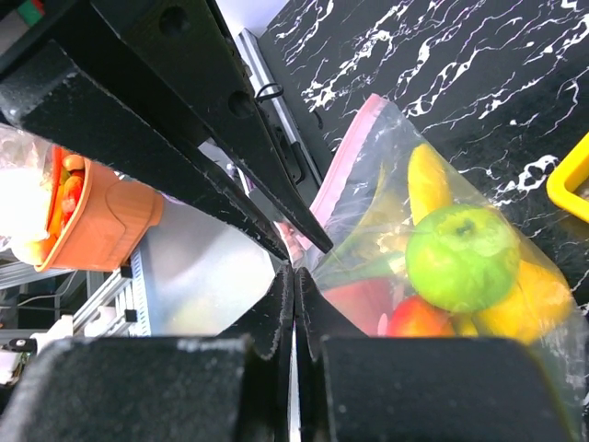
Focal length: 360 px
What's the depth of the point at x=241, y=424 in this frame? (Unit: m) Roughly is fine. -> 0.04
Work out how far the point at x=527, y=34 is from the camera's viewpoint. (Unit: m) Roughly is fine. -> 0.39
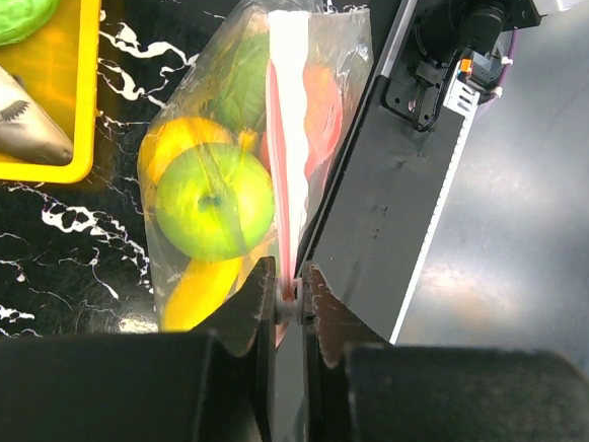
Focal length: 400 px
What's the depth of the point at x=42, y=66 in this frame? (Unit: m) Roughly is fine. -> 0.33
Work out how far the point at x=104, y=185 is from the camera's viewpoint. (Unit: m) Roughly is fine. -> 0.35
